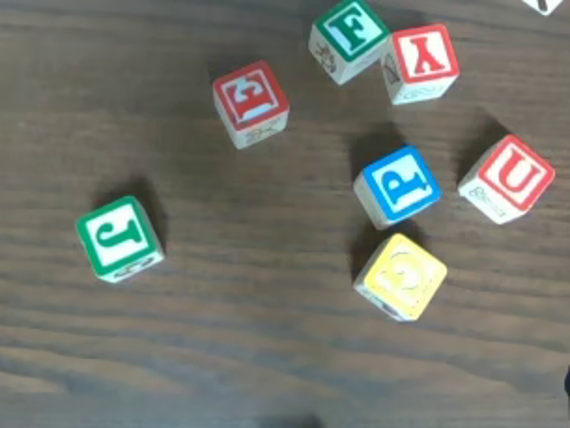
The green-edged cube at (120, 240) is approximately 31mm in width.
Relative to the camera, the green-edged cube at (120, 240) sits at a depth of 283mm.
